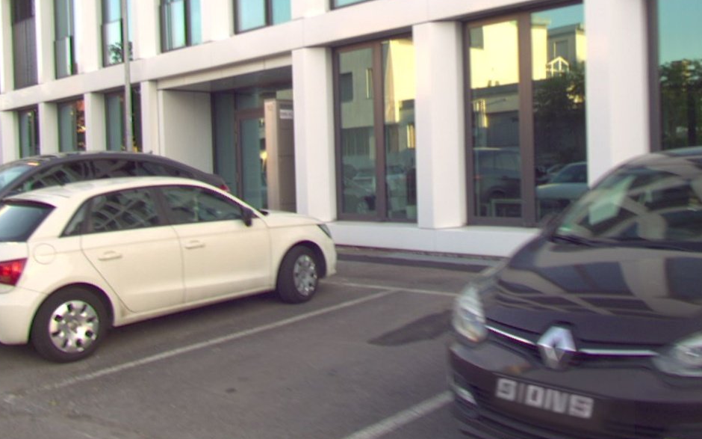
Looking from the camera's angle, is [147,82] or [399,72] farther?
[399,72]

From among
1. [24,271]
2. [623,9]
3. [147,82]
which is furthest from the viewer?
[147,82]

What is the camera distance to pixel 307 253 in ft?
25.3

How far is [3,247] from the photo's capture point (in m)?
5.95

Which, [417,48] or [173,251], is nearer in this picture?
[173,251]

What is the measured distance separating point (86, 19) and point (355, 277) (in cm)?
1200

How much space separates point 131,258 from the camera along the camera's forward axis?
6.42 meters

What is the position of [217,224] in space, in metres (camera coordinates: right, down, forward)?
(-1.27, 0.05, 7.08)

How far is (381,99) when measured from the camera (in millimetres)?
11777

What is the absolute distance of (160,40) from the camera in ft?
53.0

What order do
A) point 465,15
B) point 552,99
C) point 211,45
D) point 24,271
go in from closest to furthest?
point 24,271 < point 465,15 < point 211,45 < point 552,99

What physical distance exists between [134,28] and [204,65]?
283 cm

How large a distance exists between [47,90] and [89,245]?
49.0 feet

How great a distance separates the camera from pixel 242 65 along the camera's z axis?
1397cm

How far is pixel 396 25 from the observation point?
35.7 ft

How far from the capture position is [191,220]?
6.97 metres

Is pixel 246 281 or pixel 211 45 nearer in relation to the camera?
pixel 246 281

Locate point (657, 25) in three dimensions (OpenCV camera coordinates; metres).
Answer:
(3.59, -2.20, 8.63)

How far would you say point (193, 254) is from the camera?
269 inches

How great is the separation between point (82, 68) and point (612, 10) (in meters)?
13.5

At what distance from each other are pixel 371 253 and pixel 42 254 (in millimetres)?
6319

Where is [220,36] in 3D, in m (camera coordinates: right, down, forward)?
(-2.51, -3.42, 14.19)

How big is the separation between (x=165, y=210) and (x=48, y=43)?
50.3 feet
